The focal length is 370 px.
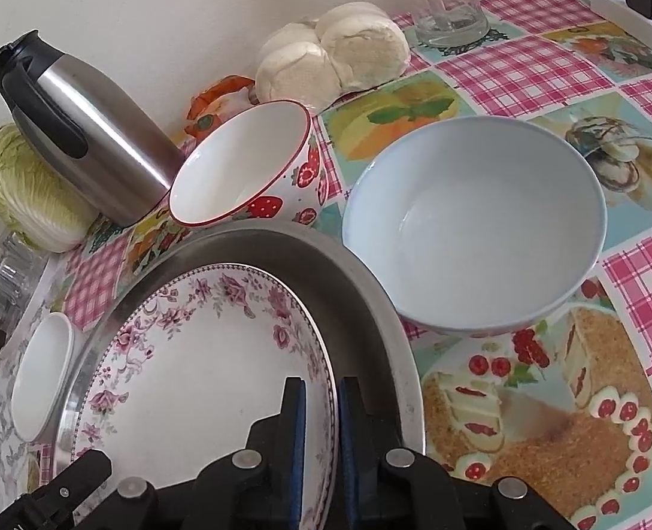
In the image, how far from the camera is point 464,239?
0.169 m

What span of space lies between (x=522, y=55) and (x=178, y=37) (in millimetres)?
438

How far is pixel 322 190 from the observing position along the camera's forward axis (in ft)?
0.797

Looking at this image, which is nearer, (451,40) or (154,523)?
(154,523)

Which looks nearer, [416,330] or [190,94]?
[416,330]

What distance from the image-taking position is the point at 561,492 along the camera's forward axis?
0.107 metres

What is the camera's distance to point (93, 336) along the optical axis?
20.8 cm

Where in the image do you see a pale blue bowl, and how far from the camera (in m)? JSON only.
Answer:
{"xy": [475, 224], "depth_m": 0.171}

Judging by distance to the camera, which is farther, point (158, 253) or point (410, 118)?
point (158, 253)

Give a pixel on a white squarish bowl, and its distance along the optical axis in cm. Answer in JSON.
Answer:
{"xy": [41, 379], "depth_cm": 25.5}

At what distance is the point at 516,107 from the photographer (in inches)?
9.12

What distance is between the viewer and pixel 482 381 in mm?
152

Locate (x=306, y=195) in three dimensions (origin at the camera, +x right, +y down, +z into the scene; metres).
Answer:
(-0.012, -0.043, 0.223)

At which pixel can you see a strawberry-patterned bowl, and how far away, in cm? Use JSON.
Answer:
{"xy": [247, 170], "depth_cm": 26.1}

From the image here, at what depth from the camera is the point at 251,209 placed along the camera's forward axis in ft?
0.662

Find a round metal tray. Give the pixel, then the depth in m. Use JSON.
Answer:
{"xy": [367, 302], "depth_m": 0.128}

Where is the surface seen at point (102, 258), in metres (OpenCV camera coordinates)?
(-0.279, -0.013, 0.398)

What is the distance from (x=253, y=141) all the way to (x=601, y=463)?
293mm

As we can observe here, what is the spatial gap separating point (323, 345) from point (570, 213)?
0.119 meters

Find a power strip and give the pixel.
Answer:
(636, 14)

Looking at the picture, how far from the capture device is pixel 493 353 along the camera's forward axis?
157 mm

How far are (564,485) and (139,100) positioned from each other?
63.8 cm
